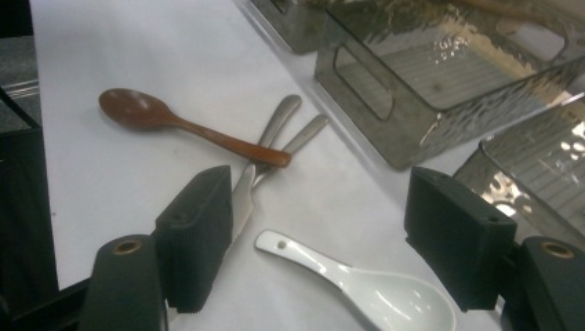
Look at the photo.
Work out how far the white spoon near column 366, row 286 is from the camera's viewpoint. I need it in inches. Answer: Around 7.8 in.
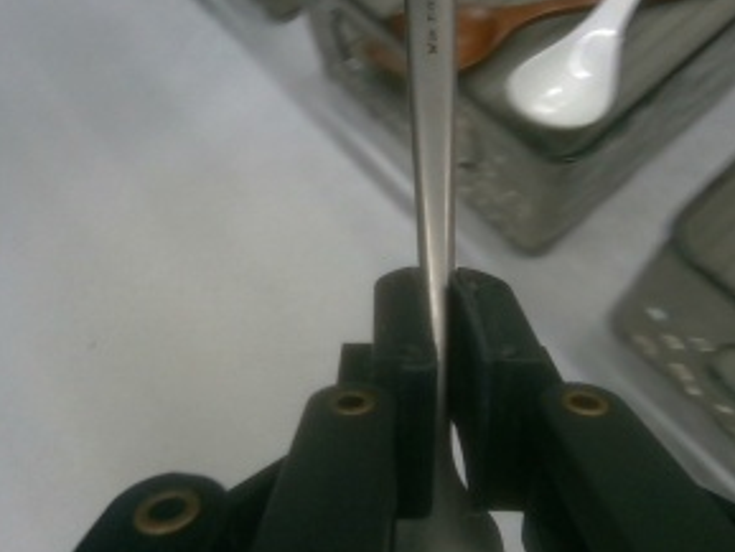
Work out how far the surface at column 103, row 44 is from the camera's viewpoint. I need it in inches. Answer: Around 12.3 in.
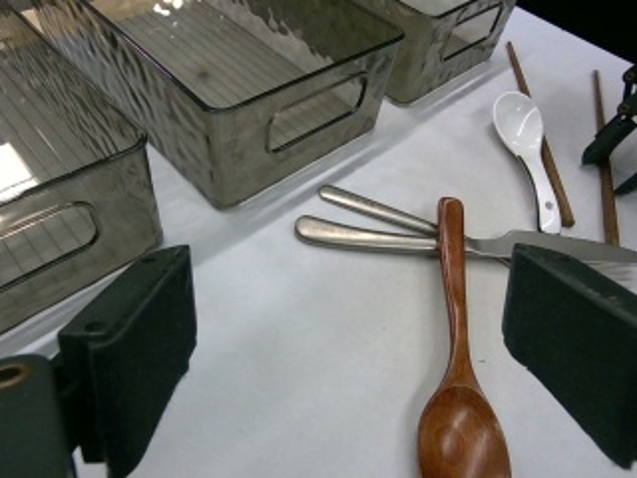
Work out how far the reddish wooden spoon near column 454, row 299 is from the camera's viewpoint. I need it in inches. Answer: Around 9.2 in.
